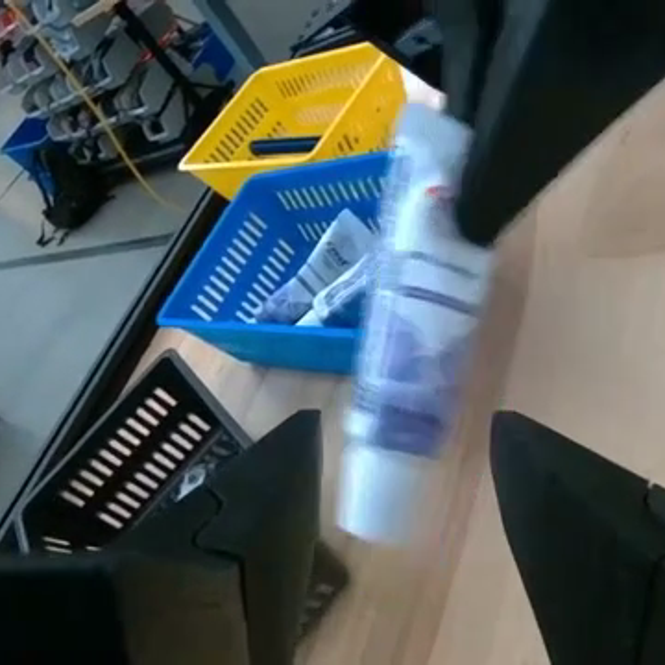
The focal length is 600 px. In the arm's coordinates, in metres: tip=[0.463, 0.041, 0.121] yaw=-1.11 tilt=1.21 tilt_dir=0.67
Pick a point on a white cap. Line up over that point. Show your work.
White cap: at (385, 477)
Where the gripper would land: (580, 653)
Error right in the picture ≈ -0.017 m
Error up in the picture ≈ 0.012 m
Picture right, in the arm's axes = (cos(yaw), sin(yaw)) = (cos(-1.11), sin(-1.11)) = (0.445, -0.896)
Picture up, in the arm's axes = (-sin(yaw), cos(yaw)) = (0.896, 0.445)
Move = error right × picture right + error up × picture up = -0.017 × (0.445, -0.896) + 0.012 × (0.896, 0.445) = (0.003, 0.021) m
Target = tip + move = (0.463, 0.041) + (0.003, 0.021) = (0.466, 0.062) m
Distance to move = √(0.003² + 0.021²) = 0.021 m
Already lined up (within 0.02 m)? 0.021 ≥ 0.02, so no
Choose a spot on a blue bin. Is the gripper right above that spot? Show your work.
Blue bin: at (279, 215)
Where the gripper would land: (580, 653)
Error right in the picture ≈ -0.104 m
Error up in the picture ≈ 0.251 m
Picture right, in the arm's axes = (cos(yaw), sin(yaw)) = (cos(-1.11), sin(-1.11)) = (0.445, -0.896)
Picture up, in the arm's axes = (-sin(yaw), cos(yaw)) = (0.896, 0.445)
Move = error right × picture right + error up × picture up = -0.104 × (0.445, -0.896) + 0.251 × (0.896, 0.445) = (0.179, 0.205) m
Target = tip + move = (0.463, 0.041) + (0.179, 0.205) = (0.642, 0.246) m
Distance to move = √(0.179² + 0.205²) = 0.272 m
Lined up (within 0.02 m)? 0.272 ≥ 0.02, so no
